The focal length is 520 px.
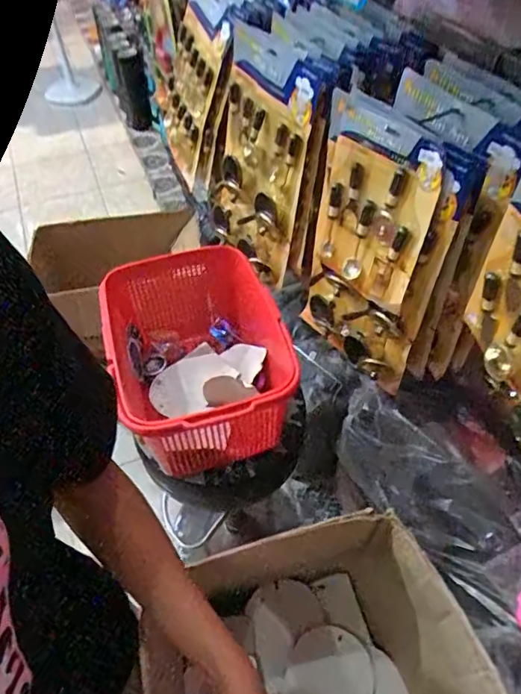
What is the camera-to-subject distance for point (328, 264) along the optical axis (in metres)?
0.989

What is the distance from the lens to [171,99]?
4.719ft

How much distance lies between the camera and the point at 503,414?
3.472ft

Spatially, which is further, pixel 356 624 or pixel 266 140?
pixel 266 140

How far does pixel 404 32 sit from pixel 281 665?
1056mm

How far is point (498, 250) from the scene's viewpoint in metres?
0.689

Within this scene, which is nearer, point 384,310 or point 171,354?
point 384,310

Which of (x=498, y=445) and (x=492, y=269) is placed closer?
(x=492, y=269)

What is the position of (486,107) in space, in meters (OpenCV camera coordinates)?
(0.326, -0.345, 0.756)

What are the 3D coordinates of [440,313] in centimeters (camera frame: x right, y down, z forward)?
(34.1, -6.3, 99.0)

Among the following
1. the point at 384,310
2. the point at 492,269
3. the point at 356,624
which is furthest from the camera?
the point at 384,310

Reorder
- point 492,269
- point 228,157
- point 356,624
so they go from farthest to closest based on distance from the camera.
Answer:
point 228,157 > point 356,624 > point 492,269

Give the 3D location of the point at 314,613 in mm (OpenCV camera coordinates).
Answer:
(82, 403, 791)

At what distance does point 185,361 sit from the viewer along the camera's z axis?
105.4 cm

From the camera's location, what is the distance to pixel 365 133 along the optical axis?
32.27 inches

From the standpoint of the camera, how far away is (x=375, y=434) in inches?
46.77

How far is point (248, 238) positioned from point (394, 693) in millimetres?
904

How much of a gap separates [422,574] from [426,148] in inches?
21.61

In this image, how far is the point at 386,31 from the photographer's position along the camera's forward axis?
3.290 feet

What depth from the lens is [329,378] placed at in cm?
132.0

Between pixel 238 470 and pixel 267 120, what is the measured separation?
66.9 cm

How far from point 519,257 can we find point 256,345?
0.540 meters

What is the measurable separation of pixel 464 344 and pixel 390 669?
1.885ft
